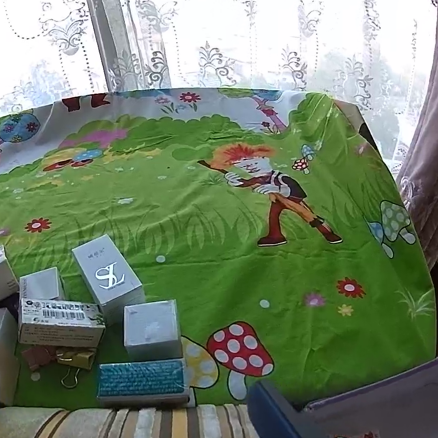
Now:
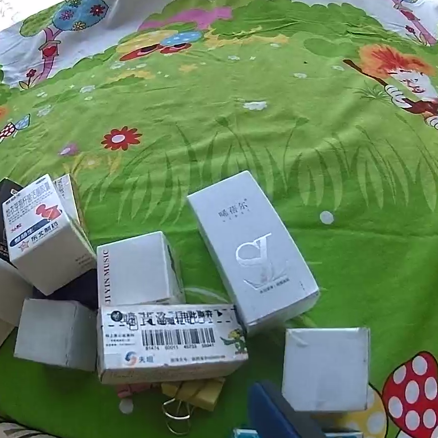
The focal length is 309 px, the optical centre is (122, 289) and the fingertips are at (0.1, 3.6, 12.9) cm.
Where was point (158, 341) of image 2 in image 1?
[52, 315]
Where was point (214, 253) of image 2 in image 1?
[87, 282]
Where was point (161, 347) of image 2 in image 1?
[53, 317]
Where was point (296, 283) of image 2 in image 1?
[128, 283]
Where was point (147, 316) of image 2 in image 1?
[46, 304]
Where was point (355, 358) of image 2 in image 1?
[166, 314]
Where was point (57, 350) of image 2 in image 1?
out of view
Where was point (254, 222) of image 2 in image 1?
[107, 258]
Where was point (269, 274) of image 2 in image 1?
[113, 281]
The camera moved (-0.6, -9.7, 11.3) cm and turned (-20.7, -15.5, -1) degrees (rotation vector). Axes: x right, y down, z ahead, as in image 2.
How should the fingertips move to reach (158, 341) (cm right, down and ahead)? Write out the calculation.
Same point in image 1: (52, 315)
Lens distortion: small
With the camera's turn undone = (52, 315) rotated by (20.7, 15.5, 1) degrees = (137, 201)
Shift in y = 201 − 341 = -140 px
Pixels from centre = 201 − 289 = -88 px
Depth = (focal length × move down − pixels from centre × move ahead) ÷ shift = (309 × (-9.7) − (-88) × 11.3) ÷ (-140) = (-2997.3 − (-994.4)) ÷ (-140) = -2002.9 ÷ (-140) = 14.3 cm
Right of the camera = (x − centre x) × depth ÷ focal length = (158 − 122) × 14.3 ÷ 309 = 1.7 cm
Down from the camera = (y − centre y) × depth ÷ focal length = (341 − 289) × 14.3 ÷ 309 = 2.4 cm
From the fingertips = (right, down, depth) − fingertips = (1.7, 2.4, 14.3) − (0.1, 3.6, 12.9) = (1.6, -1.2, 1.4) cm
Would the fingertips close on that exact spot? no
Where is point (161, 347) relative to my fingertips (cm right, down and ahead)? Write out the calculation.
Same point in image 1: (53, 317)
Lens distortion: small
With the camera's turn undone = (53, 317) rotated by (20.7, 15.5, 1) degrees = (138, 203)
Shift in y = 203 − 347 = -144 px
Pixels from centre = 203 − 289 = -86 px
Depth = (focal length × move down − pixels from centre × move ahead) ÷ shift = (309 × (-9.7) − (-86) × 11.3) ÷ (-144) = (-2997.3 − (-971.8)) ÷ (-144) = -2025.5 ÷ (-144) = 14.1 cm
Right of the camera = (x − centre x) × depth ÷ focal length = (161 − 122) × 14.1 ÷ 309 = 1.8 cm
Down from the camera = (y − centre y) × depth ÷ focal length = (347 − 289) × 14.1 ÷ 309 = 2.6 cm
From the fingertips = (right, down, depth) − fingertips = (1.8, 2.6, 14.1) − (0.1, 3.6, 12.9) = (1.7, -1.0, 1.2) cm
Would the fingertips close on that exact spot? maybe
